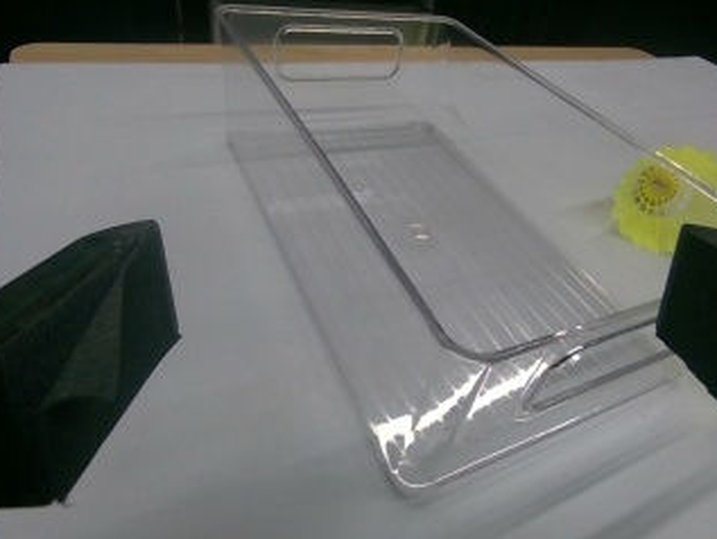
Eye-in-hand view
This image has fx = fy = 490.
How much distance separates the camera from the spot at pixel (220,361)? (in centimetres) 19.6
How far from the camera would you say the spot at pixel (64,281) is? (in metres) 0.065
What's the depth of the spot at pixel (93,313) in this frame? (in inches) 2.7
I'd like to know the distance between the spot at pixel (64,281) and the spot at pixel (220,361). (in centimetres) 13.6
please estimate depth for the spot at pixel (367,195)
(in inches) 11.7
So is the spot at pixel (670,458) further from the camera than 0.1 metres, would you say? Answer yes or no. yes
